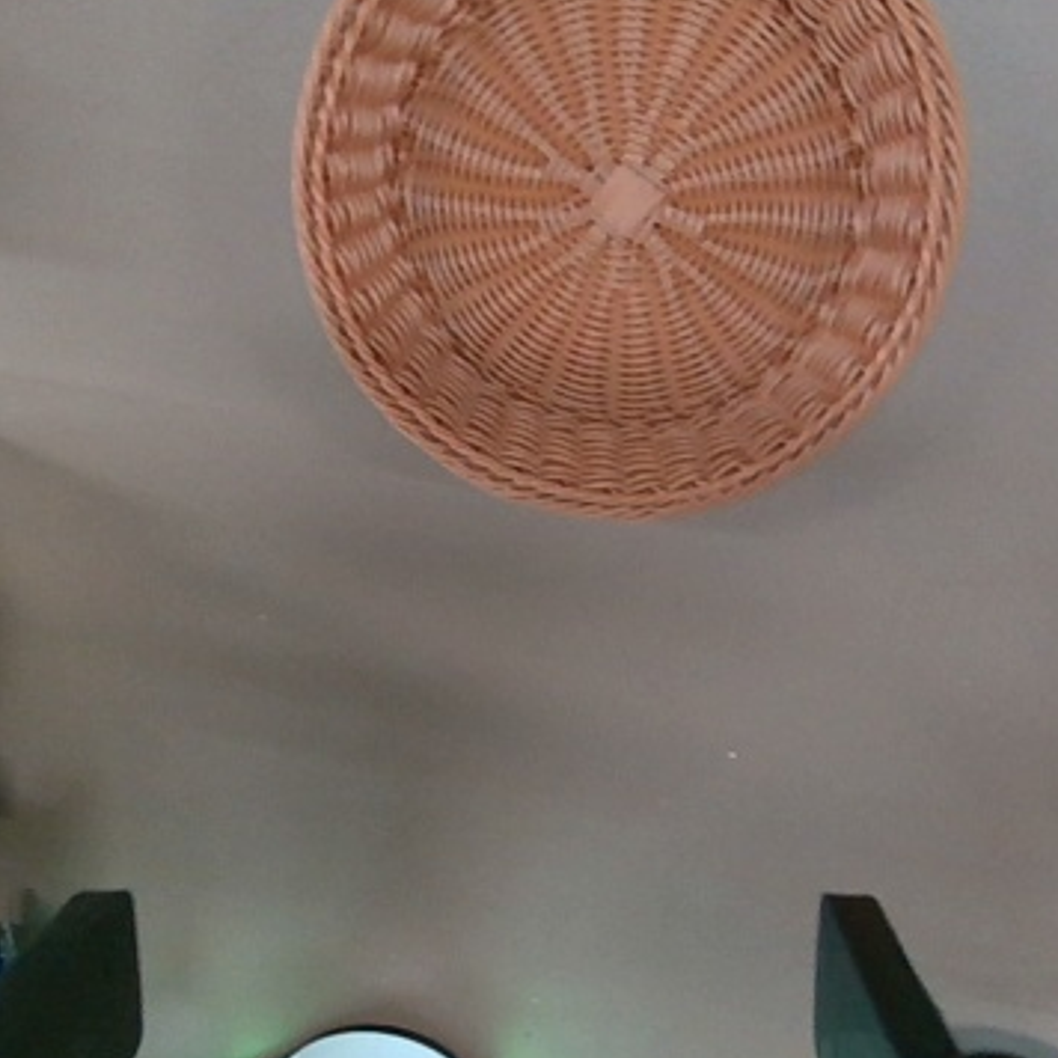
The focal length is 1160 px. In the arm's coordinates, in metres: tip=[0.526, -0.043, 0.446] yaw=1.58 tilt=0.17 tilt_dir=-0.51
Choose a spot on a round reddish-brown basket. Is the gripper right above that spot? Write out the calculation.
Round reddish-brown basket: at (634, 167)
Where the gripper would land: (616, 376)
Error right in the picture ≈ 0.008 m
Error up in the picture ≈ 0.099 m
Picture right, in the arm's axes = (cos(yaw), sin(yaw)) = (cos(1.58), sin(1.58)) = (-0.009, 1.000)
Picture up, in the arm's axes = (-sin(yaw), cos(yaw)) = (-1.000, -0.009)
Move = error right × picture right + error up × picture up = 0.008 × (-0.009, 1.000) + 0.099 × (-1.000, -0.009) = (-0.099, 0.007) m
Goal = tip + move = (0.526, -0.043) + (-0.099, 0.007) = (0.427, -0.036) m
Length of the move = √((-0.099)² + 0.007²) = 0.099 m
Lined up (within 0.02 m)? 0.099 ≥ 0.02, so no
